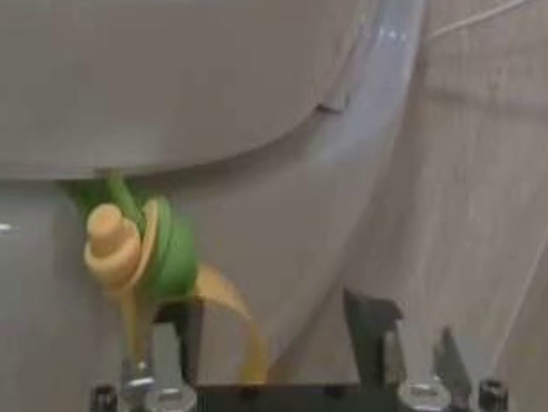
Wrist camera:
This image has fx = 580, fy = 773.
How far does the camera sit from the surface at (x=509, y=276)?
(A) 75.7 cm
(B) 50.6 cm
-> A
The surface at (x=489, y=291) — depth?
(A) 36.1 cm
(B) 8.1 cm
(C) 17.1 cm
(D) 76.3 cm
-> D
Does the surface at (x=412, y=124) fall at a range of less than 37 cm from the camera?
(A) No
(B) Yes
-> A
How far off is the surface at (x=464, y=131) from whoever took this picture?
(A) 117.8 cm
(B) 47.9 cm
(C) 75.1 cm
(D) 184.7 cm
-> C
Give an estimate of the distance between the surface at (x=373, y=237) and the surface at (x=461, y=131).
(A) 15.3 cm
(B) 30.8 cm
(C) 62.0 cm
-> A
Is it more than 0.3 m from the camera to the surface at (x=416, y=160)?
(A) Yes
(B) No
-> A
